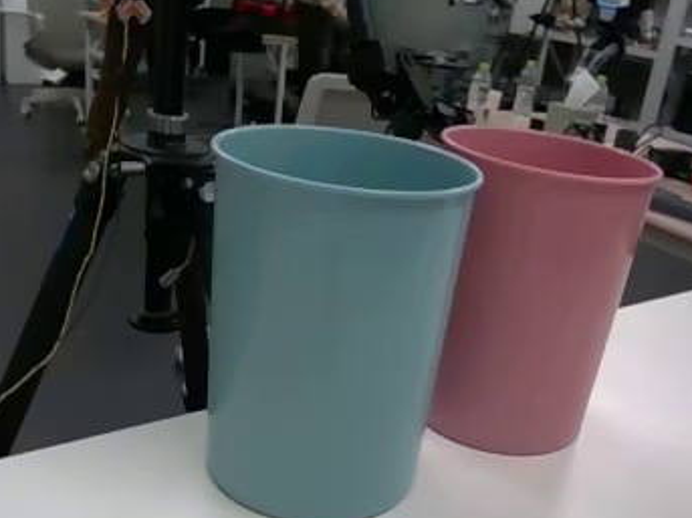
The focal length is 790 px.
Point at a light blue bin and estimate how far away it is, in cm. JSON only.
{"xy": [333, 287], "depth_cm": 43.1}
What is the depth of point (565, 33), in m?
6.796
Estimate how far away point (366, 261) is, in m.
0.427
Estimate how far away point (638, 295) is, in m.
3.715
